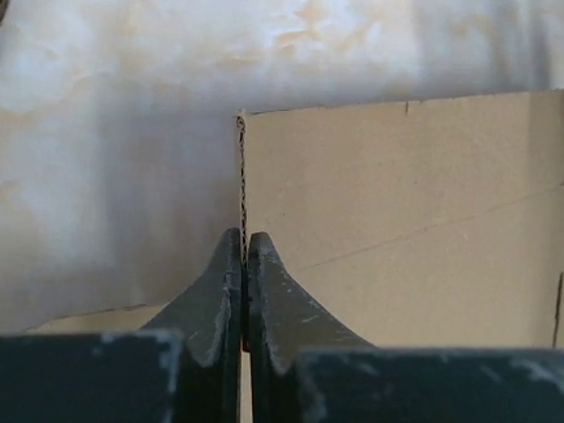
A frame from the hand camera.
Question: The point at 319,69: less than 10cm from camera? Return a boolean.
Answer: False

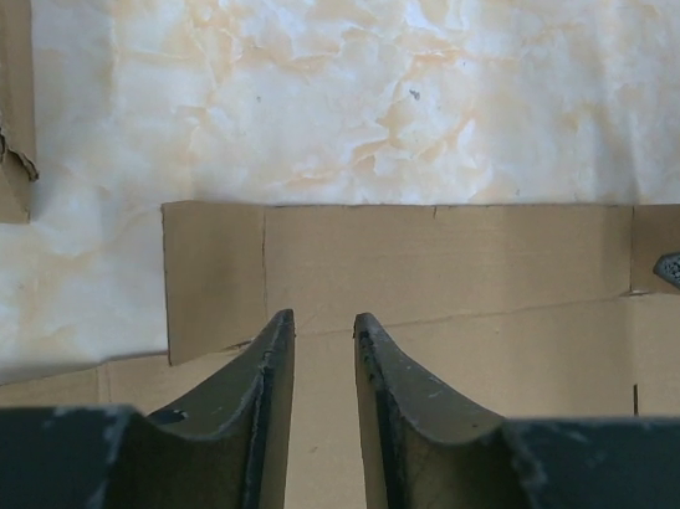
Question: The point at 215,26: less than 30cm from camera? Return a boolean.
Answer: True

